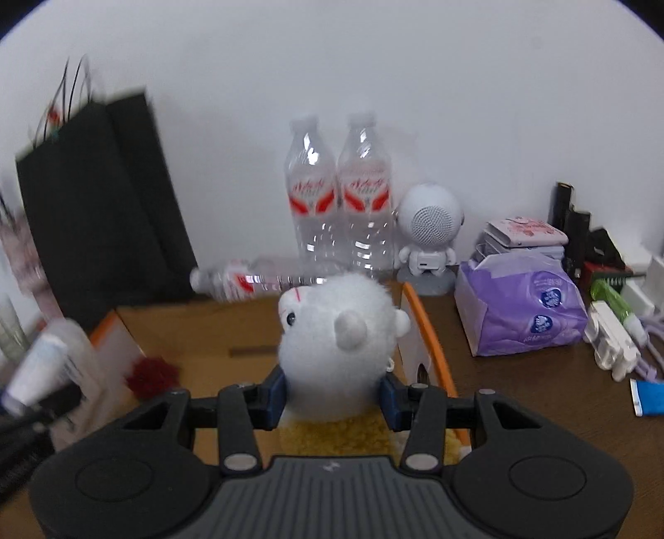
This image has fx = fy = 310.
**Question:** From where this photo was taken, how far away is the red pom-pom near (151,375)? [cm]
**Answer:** 26.8

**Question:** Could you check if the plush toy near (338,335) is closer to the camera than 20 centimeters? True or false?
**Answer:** True

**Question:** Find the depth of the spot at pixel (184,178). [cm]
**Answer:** 38.1

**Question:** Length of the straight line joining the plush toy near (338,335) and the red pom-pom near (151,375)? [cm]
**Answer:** 25.0

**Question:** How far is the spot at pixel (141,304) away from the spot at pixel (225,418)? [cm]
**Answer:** 36.2

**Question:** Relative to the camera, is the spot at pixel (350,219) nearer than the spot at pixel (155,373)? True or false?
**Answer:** False

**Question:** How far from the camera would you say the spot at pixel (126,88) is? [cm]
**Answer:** 29.3

